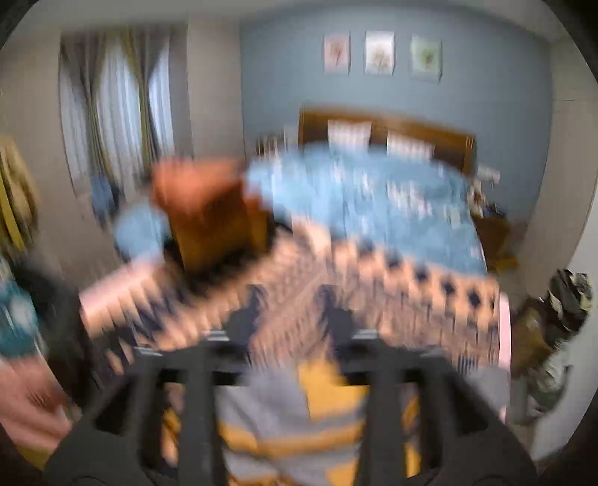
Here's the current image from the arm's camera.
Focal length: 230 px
**Please report the distance between the lens and pixel (x=342, y=228).**
around 0.98 m

**What's the distance between pixel (x=425, y=70) and pixel (x=342, y=228)?**
around 1.82 m

**Which is closer to the camera if you compare pixel (x=258, y=148) and pixel (x=425, y=70)?**
pixel (x=425, y=70)

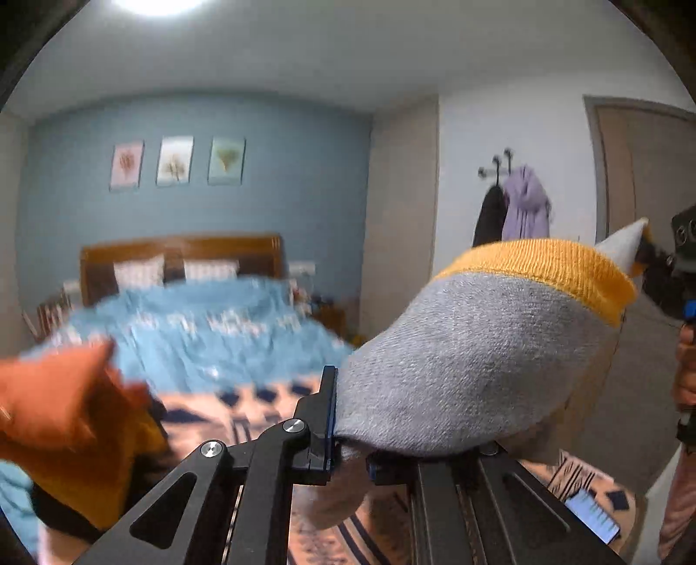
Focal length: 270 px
**Please report the distance between the lens and pixel (x=365, y=308).**
around 2.75 m

**What's the distance between pixel (x=341, y=216) and pixel (x=355, y=259)?**
around 0.46 m

**Which is closer to the camera if you compare pixel (x=291, y=111) and pixel (x=355, y=259)?**
pixel (x=291, y=111)

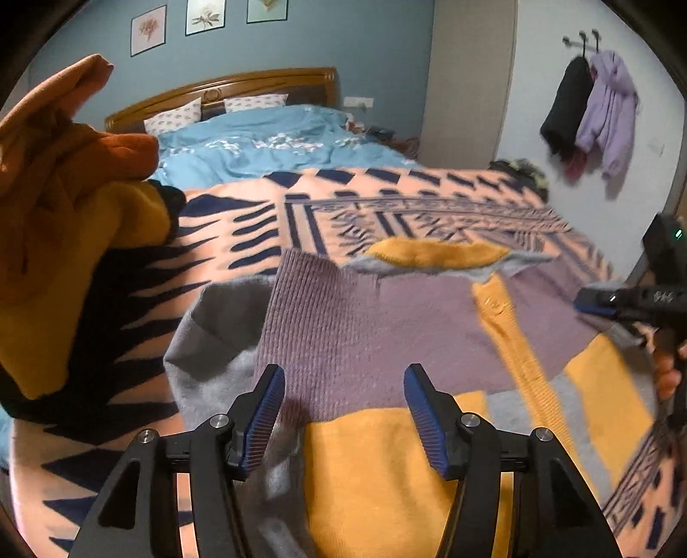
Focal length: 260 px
**Please report the distance between the lens and pixel (x=383, y=193).**
around 0.35 m

**What's the distance between pixel (x=383, y=193) and pixel (x=160, y=209)?**
around 0.29 m

**Which is closer to the camera if you compare pixel (x=193, y=175) and pixel (x=308, y=244)?**
pixel (x=308, y=244)

